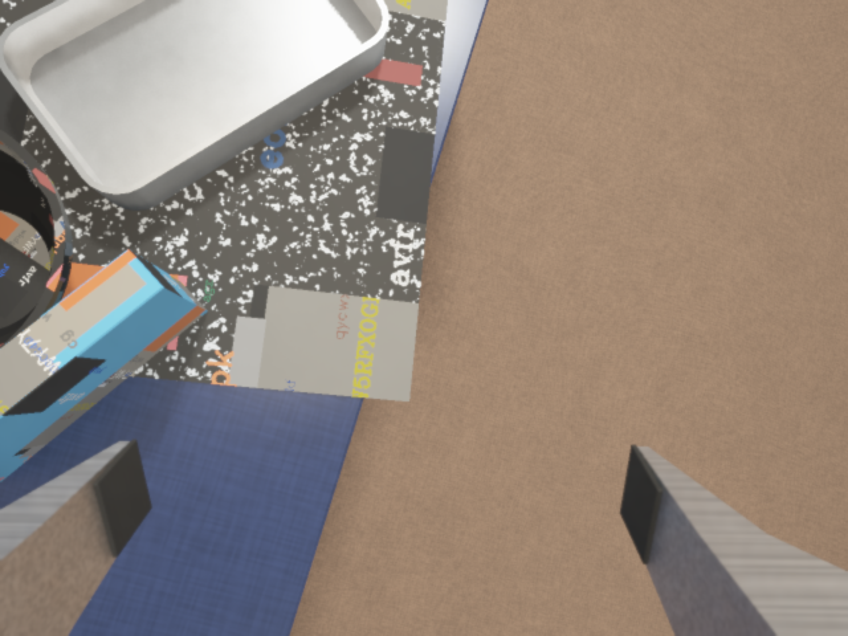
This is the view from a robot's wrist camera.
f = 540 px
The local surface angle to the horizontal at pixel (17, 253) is 0 deg.
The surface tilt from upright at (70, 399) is 0 deg.
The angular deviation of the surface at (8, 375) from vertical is 90 deg.
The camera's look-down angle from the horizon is 79 deg.
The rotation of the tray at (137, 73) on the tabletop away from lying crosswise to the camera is 37 deg.
